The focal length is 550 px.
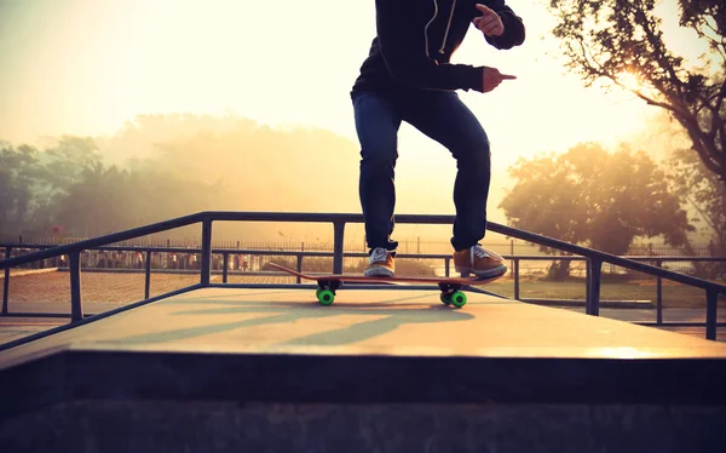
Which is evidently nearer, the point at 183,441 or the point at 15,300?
the point at 183,441

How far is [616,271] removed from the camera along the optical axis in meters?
32.4

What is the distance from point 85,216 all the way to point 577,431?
207 ft

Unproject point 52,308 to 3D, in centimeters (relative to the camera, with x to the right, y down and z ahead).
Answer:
(-698, 184, 1234)

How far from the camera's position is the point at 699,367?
1.36 metres

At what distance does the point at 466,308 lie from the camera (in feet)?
9.36

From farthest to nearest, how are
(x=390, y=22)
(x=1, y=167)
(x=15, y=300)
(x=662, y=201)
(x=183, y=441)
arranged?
(x=1, y=167)
(x=662, y=201)
(x=15, y=300)
(x=390, y=22)
(x=183, y=441)

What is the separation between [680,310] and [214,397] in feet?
57.6

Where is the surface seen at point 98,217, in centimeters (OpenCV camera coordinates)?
(-2769, -95, 5750)

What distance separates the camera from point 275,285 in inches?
159

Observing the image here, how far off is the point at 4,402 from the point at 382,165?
1.98 m

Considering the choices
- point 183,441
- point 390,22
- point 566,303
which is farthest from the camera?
point 566,303

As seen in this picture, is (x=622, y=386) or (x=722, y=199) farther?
(x=722, y=199)

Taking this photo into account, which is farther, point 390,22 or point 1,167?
point 1,167

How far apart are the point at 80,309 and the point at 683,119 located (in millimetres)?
17504

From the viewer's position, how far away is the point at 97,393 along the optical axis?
128cm

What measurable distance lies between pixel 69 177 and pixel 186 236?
22.9 meters

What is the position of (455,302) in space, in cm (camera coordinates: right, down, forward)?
(49, 40, 292)

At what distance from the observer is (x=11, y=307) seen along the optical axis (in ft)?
40.8

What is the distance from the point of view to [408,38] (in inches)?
110

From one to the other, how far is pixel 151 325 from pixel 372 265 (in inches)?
49.6

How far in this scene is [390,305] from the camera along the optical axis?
284 cm

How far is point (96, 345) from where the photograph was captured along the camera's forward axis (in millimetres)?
1327
